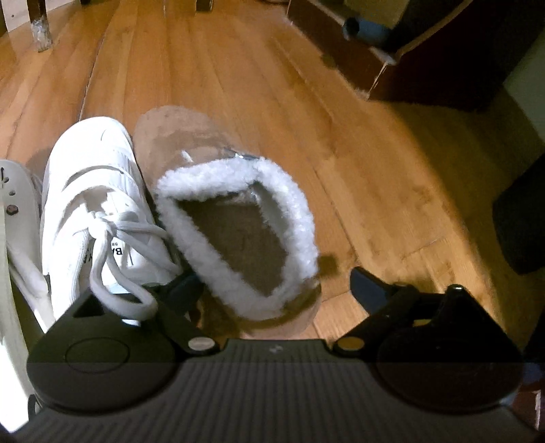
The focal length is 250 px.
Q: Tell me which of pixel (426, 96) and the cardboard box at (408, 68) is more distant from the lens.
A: pixel (426, 96)
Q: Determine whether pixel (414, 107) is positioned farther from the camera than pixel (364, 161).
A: yes
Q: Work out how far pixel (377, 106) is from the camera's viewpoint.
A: 38.0cm
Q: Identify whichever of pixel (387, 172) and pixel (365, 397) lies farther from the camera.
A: pixel (387, 172)
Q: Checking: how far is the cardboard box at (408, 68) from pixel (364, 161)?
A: 20.8cm
